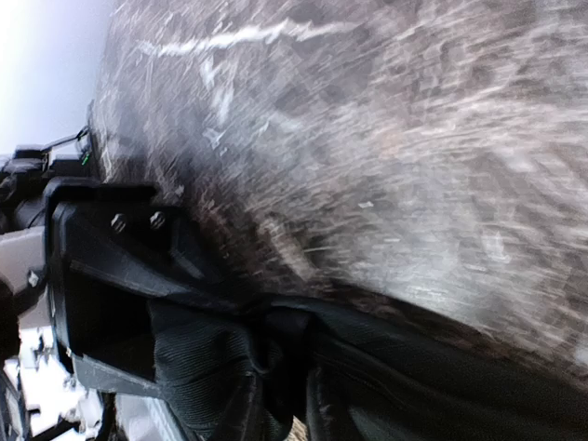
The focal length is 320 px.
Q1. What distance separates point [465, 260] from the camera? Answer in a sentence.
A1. Point [465, 260] sits 2.5 inches from the camera.

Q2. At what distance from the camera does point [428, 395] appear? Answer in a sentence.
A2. In camera coordinates, point [428, 395] has a depth of 2.6 inches.

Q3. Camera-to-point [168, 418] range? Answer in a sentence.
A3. The estimated depth of point [168, 418] from the camera is 8.9 inches.

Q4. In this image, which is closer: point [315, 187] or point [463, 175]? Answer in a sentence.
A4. Looking at point [315, 187] and point [463, 175], what sits nearer the lens is point [463, 175].

